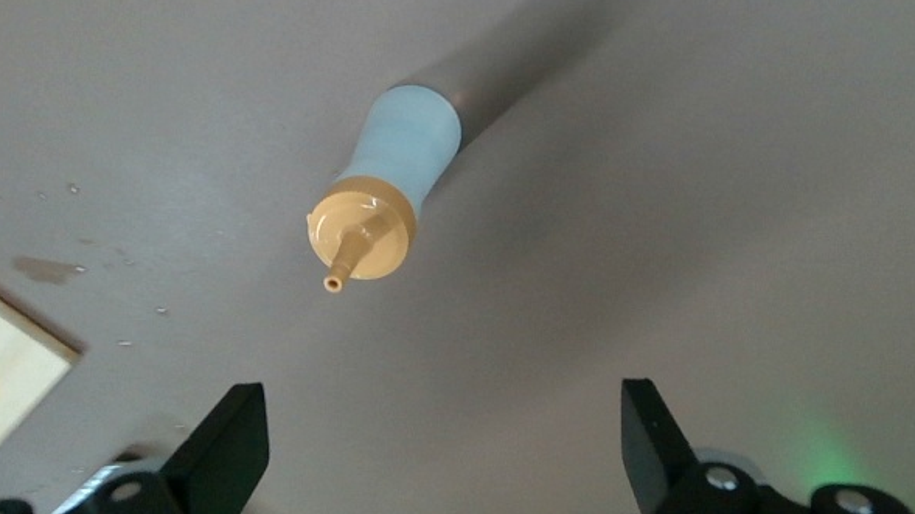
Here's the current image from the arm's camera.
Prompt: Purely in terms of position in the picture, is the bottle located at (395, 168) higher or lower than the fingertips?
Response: Higher

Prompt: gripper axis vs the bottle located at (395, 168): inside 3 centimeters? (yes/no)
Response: No

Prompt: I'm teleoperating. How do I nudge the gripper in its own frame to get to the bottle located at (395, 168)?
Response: Left 3.8 centimeters, up 3.9 centimeters, forward 17.9 centimeters

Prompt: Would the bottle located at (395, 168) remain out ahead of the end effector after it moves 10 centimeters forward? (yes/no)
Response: Yes

